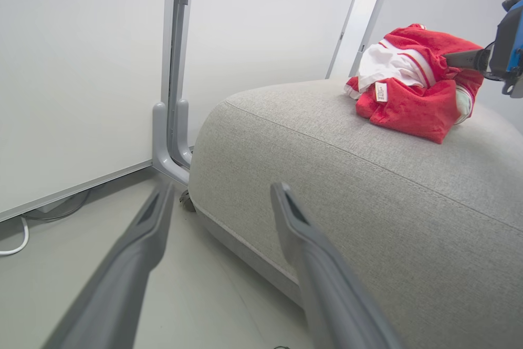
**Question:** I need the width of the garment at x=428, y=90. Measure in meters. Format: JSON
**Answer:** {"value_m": 0.178}

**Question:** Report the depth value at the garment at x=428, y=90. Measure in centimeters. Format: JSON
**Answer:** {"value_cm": 35.8}

